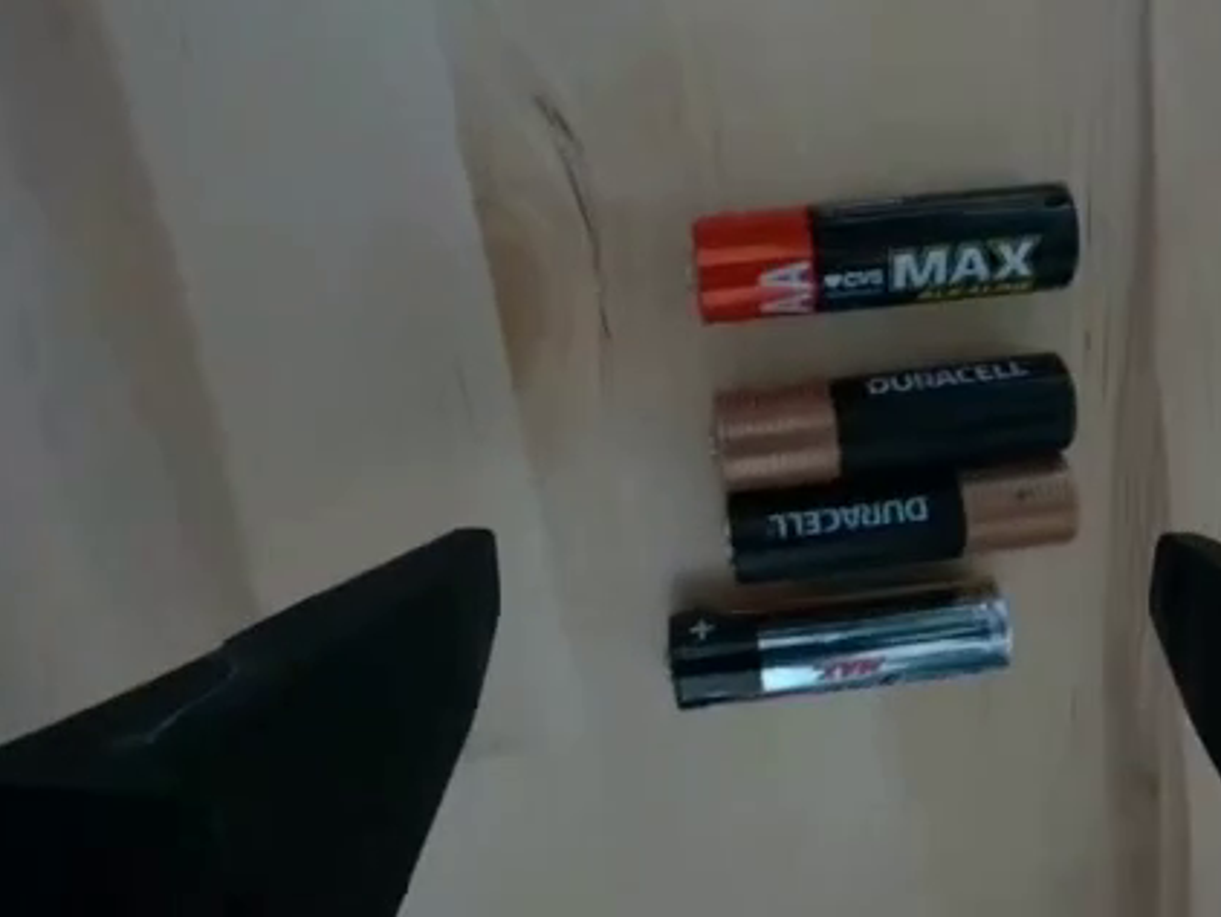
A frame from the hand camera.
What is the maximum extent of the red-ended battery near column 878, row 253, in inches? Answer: 1.9 inches end to end.
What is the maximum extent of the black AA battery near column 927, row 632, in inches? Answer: 2.0 inches, roughly.
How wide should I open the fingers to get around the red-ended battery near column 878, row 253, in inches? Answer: Maybe 0.5 inches.
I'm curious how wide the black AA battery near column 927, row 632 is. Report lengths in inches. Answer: Maybe 0.5 inches.
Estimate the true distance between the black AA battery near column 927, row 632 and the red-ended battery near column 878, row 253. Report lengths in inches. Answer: They're about 2.2 inches apart.
